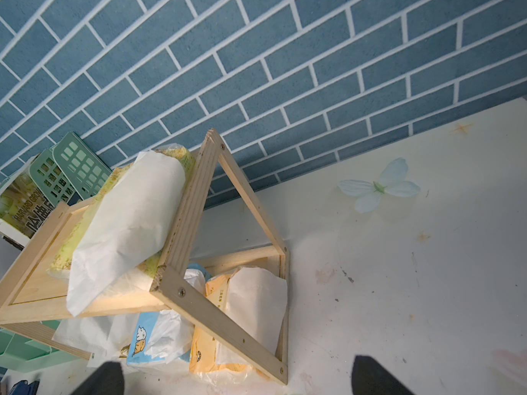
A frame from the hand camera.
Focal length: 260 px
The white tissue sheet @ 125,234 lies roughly 11.2 cm from the fingertips.
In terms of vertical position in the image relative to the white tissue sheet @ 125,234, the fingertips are further down.
